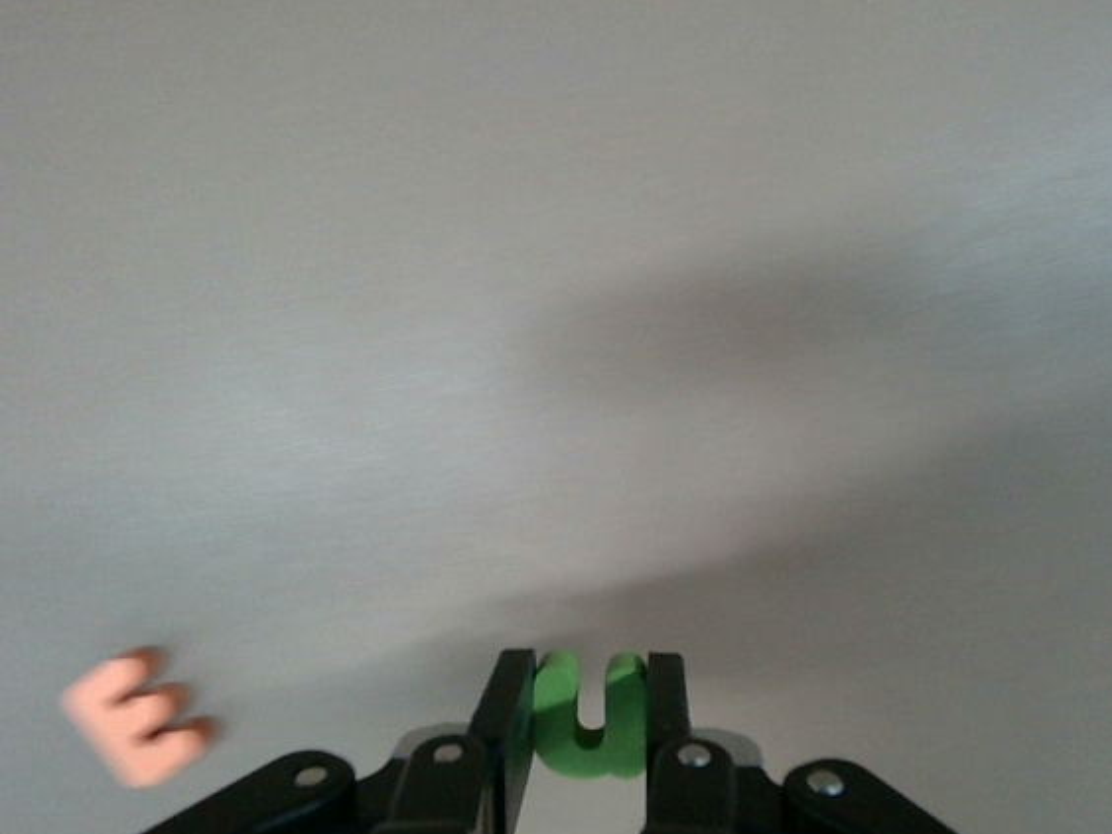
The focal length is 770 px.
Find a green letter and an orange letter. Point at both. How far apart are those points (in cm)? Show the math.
Green letter: at (586, 760), depth ~ 14.5 cm
Orange letter: at (135, 718), depth ~ 19.0 cm
Offset across the image ~ 11.7 cm
Depth offset = 19.0 - 14.5 = 4.5 cm
Straight-line distance = sqrt(offset across the image**2 + depth offset**2) = sqrt(11.7**2 + 4.5**2) = 12.5 cm
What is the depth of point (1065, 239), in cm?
18.5
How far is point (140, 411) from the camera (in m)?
0.191
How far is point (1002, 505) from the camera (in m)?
0.190
